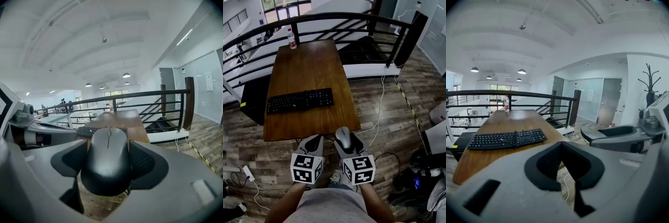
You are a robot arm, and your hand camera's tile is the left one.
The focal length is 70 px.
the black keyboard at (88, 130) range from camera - 0.53 m
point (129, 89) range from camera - 8.02 m
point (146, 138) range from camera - 0.36 m
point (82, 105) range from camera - 6.99 m
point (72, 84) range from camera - 5.65 m
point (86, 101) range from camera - 1.40 m
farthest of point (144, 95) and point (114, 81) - Point (114, 81)
